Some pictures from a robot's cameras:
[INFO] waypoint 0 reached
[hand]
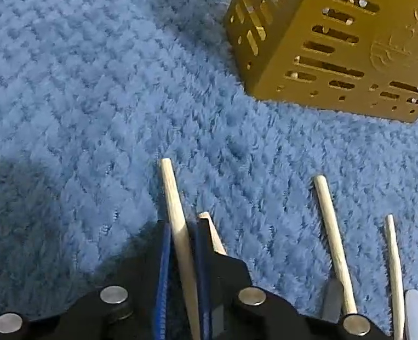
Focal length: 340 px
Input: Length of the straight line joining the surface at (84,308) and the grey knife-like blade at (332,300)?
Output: About 0.109 m.
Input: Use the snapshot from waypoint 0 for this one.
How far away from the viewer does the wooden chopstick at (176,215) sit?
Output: Estimated at 0.131 m.
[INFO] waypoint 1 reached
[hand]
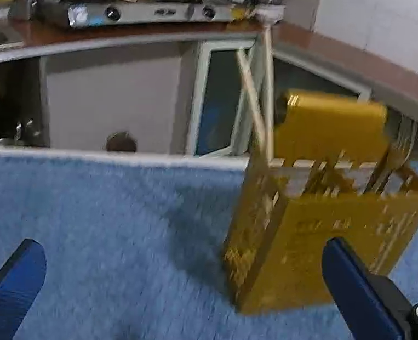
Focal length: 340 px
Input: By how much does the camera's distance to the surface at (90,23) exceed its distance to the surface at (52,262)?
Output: By about 0.632 m.
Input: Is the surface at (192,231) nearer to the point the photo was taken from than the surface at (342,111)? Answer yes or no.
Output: No
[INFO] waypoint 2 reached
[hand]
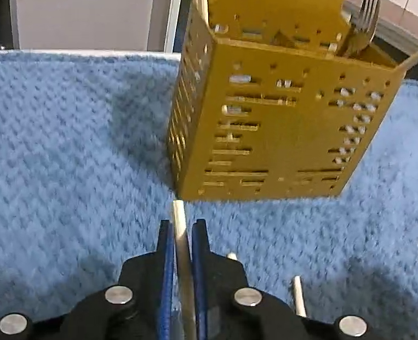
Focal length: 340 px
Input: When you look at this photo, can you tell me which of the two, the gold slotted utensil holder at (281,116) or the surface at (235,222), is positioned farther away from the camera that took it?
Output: I'd go with the surface at (235,222).
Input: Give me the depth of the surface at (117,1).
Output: Close to 1.046 m.
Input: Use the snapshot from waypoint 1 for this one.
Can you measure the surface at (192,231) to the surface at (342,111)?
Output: I'd say 0.186 m.
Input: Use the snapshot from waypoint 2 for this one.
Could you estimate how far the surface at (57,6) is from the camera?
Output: Depth: 0.884 m.
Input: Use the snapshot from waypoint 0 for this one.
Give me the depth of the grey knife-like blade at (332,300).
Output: That's 0.137 m.
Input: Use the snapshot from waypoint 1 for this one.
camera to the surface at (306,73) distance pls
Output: Depth: 1.269 m.
